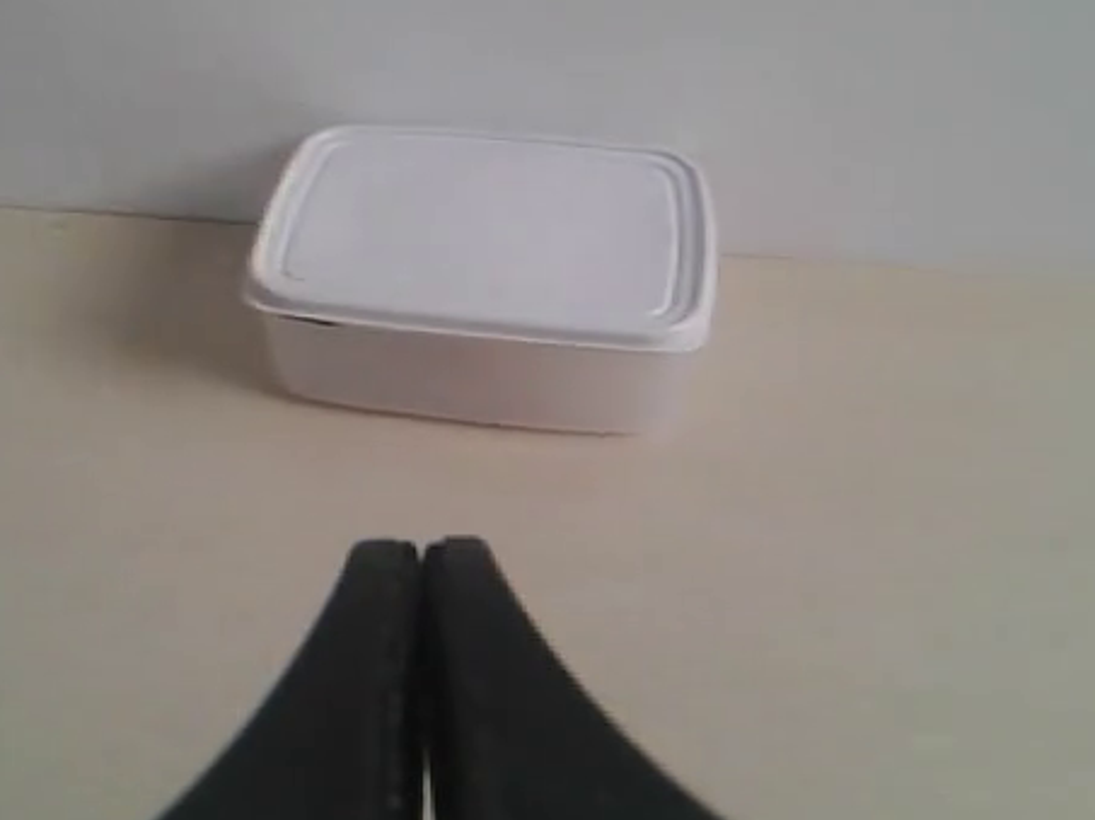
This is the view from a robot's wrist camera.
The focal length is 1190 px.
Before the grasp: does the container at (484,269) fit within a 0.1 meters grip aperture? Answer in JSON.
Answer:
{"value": false}
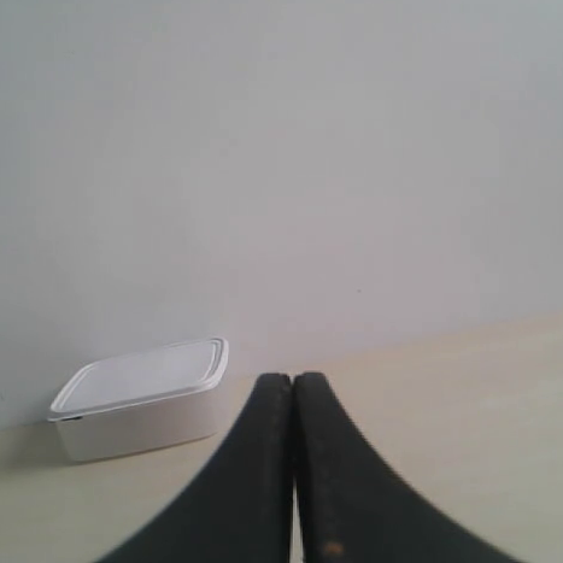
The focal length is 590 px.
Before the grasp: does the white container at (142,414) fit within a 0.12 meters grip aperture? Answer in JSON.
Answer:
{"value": false}
